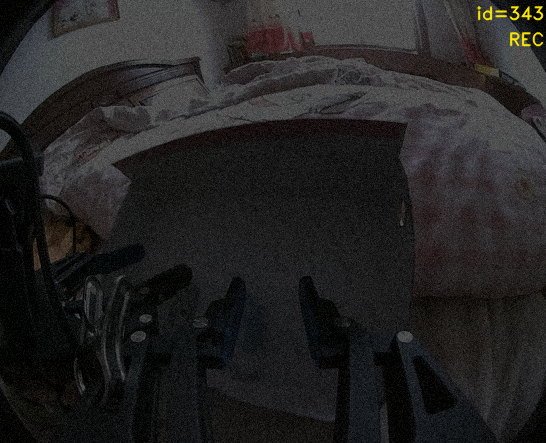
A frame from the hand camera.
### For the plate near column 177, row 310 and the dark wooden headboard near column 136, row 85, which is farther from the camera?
the dark wooden headboard

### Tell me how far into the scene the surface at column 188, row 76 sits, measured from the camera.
131.0 cm

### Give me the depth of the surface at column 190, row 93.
134.0 cm

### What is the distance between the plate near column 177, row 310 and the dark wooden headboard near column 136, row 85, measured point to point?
153.9 cm

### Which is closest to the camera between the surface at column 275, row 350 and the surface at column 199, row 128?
the surface at column 275, row 350

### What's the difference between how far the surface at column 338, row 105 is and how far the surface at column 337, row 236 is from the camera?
7.5 cm

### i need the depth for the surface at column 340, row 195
17.4 cm

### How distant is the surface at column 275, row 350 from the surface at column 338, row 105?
29.4 cm

